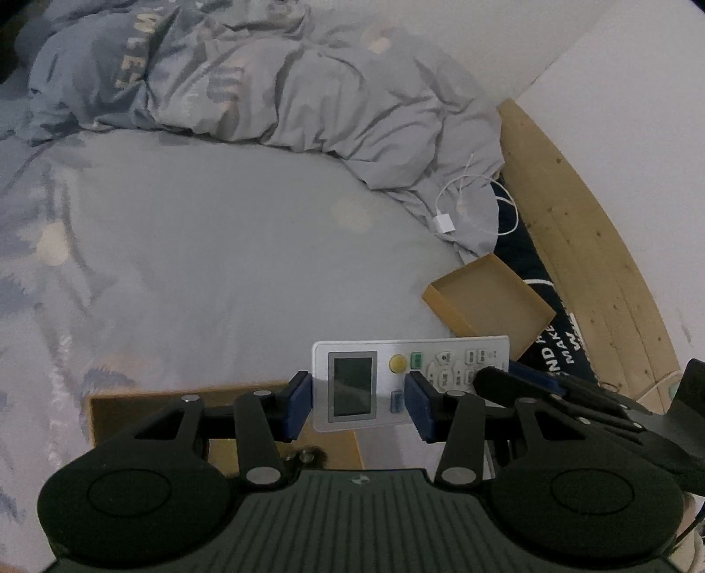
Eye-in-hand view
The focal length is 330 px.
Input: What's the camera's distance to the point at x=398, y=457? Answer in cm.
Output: 47.2 cm
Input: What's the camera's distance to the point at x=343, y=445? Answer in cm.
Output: 35.6 cm
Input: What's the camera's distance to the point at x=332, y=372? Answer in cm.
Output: 13.6 cm
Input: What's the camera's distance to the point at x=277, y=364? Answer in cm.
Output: 44.9 cm
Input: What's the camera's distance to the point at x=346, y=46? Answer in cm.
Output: 70.7 cm
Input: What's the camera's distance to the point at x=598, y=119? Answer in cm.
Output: 83.0 cm
